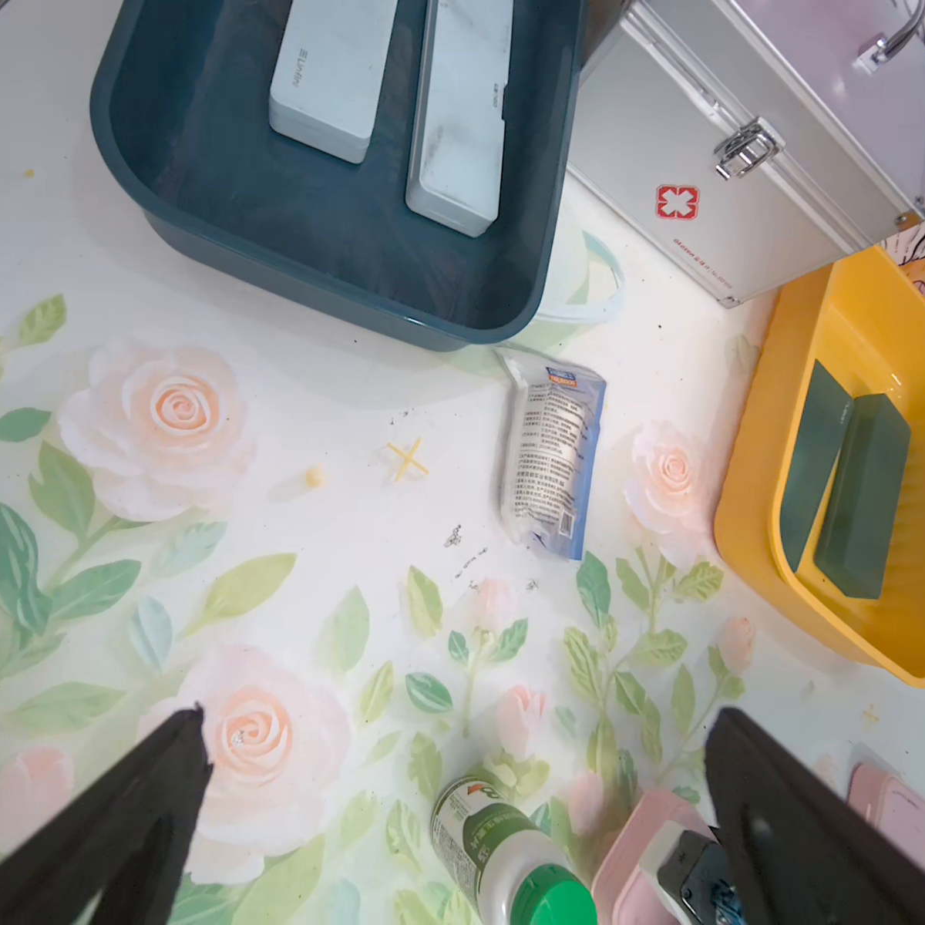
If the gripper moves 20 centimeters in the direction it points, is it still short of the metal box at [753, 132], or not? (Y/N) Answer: Y
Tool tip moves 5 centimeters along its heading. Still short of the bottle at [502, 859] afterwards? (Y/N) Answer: Y
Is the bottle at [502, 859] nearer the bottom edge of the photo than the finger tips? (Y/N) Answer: Y
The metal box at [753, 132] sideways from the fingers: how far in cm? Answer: right by 20.1 centimeters
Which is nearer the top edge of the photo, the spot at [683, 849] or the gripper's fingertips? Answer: the gripper's fingertips
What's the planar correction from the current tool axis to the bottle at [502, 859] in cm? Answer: right by 2.0 centimeters and down by 20.2 centimeters
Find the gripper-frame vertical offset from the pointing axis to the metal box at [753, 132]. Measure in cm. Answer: up by 10.8 centimeters
